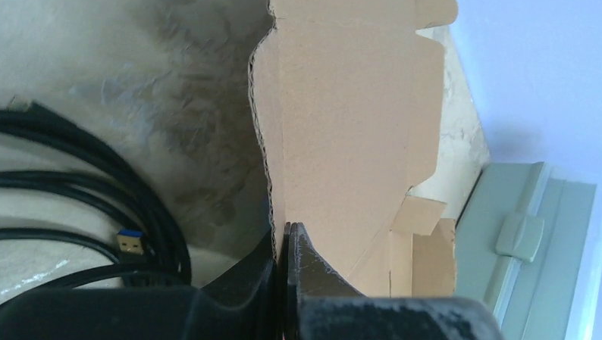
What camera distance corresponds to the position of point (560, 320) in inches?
17.44

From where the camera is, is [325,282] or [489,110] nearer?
[325,282]

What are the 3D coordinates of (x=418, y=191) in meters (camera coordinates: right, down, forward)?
(0.172, 0.031, 0.472)

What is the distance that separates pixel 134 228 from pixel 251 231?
9.2 centimetres

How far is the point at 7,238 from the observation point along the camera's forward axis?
0.474 feet

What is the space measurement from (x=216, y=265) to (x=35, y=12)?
0.172 metres

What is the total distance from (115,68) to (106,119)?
0.027 m

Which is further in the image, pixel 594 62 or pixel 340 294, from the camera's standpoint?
pixel 594 62

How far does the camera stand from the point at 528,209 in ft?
1.872

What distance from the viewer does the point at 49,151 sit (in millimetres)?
152

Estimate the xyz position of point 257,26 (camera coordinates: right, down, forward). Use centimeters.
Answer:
(-3.0, -10.0, 22.8)

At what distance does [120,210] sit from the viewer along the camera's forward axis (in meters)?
0.174

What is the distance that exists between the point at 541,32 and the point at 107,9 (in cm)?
54.9

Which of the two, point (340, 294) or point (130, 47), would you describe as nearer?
point (340, 294)

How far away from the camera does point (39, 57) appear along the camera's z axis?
0.147 meters

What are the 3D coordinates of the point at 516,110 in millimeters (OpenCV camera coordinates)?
(425, -117, 631)

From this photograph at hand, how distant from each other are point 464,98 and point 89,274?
58.6 cm

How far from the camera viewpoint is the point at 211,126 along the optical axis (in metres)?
0.214

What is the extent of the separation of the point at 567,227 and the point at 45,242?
2.266 feet

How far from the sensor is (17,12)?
14.0 centimetres

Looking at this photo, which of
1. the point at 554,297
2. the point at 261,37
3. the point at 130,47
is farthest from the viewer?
the point at 554,297

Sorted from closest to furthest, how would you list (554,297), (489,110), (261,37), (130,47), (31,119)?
(31,119)
(130,47)
(261,37)
(554,297)
(489,110)

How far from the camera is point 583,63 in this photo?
481 millimetres
